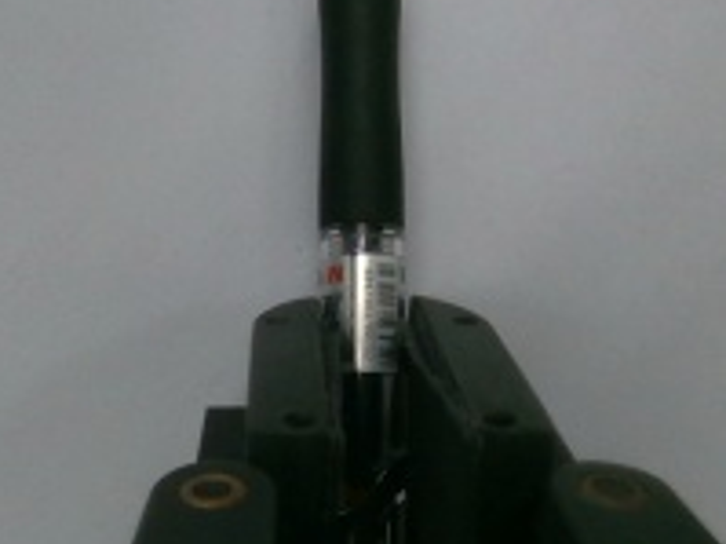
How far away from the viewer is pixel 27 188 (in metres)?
0.115

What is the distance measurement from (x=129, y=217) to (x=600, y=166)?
0.227 ft

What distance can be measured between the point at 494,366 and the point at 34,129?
7.9cm

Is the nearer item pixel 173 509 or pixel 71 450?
pixel 173 509

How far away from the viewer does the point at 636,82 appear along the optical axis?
0.123 metres

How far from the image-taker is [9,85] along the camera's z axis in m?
0.117

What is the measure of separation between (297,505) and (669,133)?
0.271 feet

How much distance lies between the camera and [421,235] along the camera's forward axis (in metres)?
0.117

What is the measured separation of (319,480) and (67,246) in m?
0.062

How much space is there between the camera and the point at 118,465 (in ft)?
0.355

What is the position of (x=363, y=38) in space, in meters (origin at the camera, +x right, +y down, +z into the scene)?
(0.000, -0.027, 0.095)

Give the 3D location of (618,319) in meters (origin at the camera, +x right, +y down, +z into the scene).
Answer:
(0.036, 0.007, 0.117)

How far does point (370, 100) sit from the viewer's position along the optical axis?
9.4 cm

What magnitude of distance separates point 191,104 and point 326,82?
0.031 metres

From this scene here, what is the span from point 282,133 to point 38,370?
1.96 inches

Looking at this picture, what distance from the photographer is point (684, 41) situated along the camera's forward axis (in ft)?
0.409

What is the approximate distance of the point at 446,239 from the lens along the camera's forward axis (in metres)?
0.117

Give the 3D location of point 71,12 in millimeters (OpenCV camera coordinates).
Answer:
(-45, -40, 120)

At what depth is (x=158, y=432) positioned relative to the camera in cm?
10.9

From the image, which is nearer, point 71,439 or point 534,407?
point 534,407
